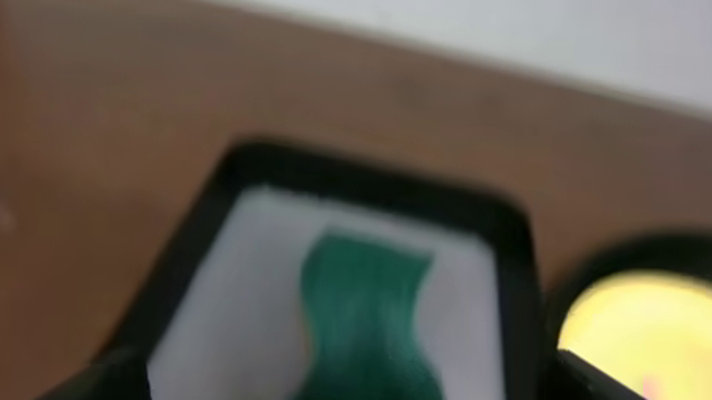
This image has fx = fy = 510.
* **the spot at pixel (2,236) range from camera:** 11.0 inches
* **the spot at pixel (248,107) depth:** 16.6 inches
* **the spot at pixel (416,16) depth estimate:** 22.0 inches
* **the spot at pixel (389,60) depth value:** 21.0 inches
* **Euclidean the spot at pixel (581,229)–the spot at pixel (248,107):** 10.8 inches
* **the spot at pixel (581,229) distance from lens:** 14.7 inches
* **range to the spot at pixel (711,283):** 13.5 inches
